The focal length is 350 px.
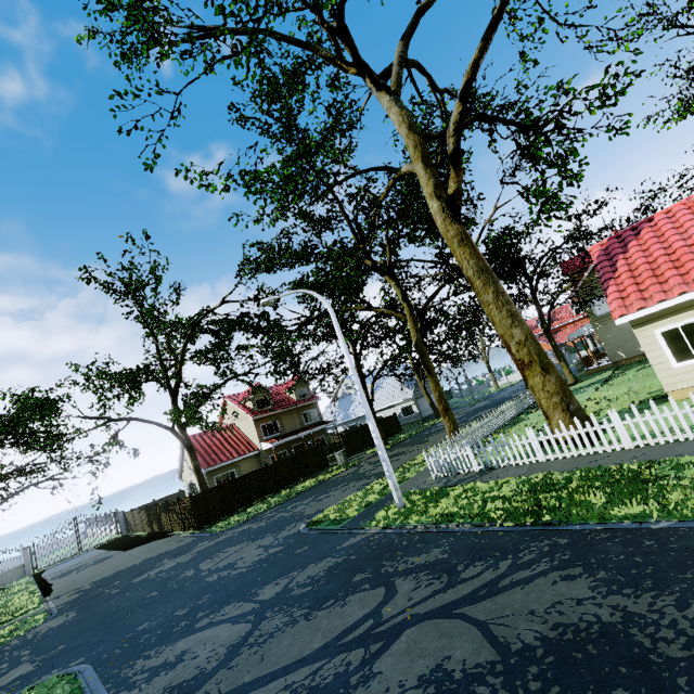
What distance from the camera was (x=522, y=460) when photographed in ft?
37.4

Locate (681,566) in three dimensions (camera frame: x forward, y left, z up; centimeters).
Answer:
(480, -463, -304)

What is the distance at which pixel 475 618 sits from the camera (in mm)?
5230

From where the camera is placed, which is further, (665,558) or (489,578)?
(489,578)

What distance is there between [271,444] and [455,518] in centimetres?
2410

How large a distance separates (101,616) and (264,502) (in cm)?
1182

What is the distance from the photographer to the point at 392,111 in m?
14.9

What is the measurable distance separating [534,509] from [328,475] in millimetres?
18903

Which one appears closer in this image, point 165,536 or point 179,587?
point 179,587

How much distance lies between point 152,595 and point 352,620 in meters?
9.73

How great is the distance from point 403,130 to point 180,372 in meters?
22.7

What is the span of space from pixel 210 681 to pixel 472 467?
31.7 ft

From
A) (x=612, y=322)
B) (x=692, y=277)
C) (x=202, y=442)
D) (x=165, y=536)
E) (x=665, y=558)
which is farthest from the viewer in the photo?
(x=202, y=442)

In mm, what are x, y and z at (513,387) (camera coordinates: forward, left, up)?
(45219, -21691, -5299)

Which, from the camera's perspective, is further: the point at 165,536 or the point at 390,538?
the point at 165,536

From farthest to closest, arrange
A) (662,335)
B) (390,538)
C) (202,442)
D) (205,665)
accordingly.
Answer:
(202,442), (662,335), (390,538), (205,665)

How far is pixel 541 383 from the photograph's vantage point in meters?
12.0

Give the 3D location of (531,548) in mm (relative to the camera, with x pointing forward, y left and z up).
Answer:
(6590, -3511, -3820)

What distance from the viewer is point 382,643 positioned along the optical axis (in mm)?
5426

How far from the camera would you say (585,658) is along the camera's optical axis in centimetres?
395

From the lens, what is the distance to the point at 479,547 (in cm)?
734

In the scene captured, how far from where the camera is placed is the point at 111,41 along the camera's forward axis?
1808 cm

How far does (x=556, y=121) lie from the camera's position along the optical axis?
1633cm
